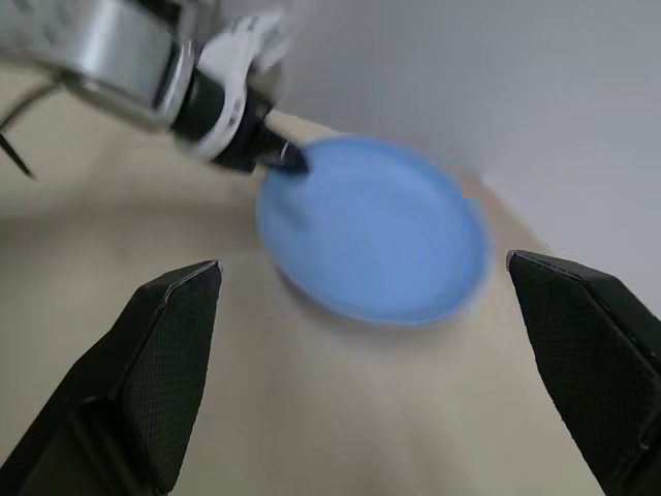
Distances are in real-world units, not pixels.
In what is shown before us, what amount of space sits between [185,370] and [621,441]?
74 mm

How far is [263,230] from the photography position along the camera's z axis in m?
0.322

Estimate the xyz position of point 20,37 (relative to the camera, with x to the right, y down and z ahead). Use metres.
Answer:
(-0.142, -0.098, 0.188)

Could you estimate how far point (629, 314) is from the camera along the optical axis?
6.6 cm

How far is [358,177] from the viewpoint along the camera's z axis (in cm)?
39.6

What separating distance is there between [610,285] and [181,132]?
25.2 cm

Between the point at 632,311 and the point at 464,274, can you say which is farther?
the point at 464,274

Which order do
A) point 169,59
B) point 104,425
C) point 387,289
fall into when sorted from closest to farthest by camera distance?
1. point 104,425
2. point 169,59
3. point 387,289

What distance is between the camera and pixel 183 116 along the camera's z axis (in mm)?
254

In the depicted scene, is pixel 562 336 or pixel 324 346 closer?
pixel 562 336

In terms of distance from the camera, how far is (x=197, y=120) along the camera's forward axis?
25.9cm

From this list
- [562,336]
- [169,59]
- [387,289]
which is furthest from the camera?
[387,289]

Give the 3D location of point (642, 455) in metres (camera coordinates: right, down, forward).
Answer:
(0.048, 0.031, 0.061)

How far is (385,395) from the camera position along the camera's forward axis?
29.0cm

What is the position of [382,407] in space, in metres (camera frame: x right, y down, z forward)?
(0.040, 0.111, 0.282)

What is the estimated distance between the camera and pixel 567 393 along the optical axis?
0.255ft

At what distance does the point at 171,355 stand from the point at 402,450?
23.7 centimetres

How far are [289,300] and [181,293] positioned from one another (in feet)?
0.789

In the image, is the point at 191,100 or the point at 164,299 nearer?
the point at 164,299

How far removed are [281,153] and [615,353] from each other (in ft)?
0.894

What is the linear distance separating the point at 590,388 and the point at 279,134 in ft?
0.894

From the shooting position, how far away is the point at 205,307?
0.287 ft

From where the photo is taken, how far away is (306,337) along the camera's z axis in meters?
0.297
